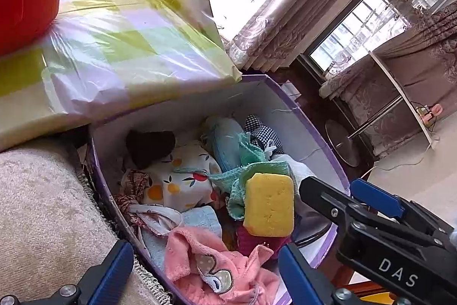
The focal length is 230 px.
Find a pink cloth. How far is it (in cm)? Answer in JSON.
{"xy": [212, 275], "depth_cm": 20.7}
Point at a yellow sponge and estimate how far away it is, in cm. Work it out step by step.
Location: (268, 196)
Edges: (267, 236), (271, 173)
Span in pixels = sqrt((271 - 267)^2 + (236 - 173)^2) = 63 px
Physical span: about 6.7 cm
Depth = focal length * physical span / span in pixels = 230 * 6.7 / 63 = 24.5 cm
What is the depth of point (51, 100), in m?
0.146
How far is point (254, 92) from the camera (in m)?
0.373
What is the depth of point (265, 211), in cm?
23.4
